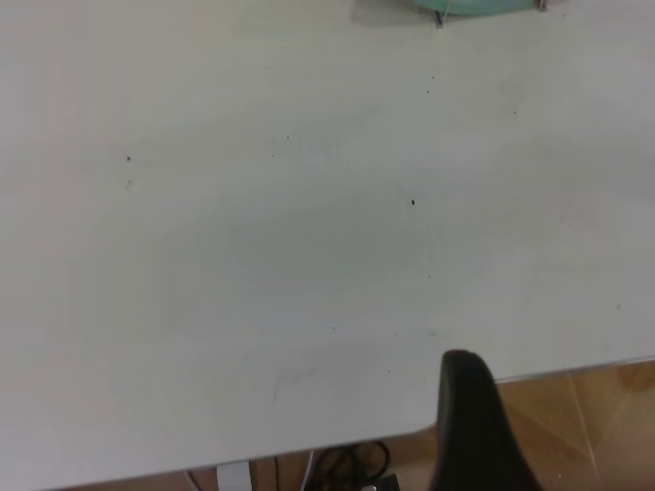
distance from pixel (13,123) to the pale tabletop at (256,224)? Roughly 20.6 cm in a straight line.
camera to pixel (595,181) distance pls Approximately 45.4 cm.
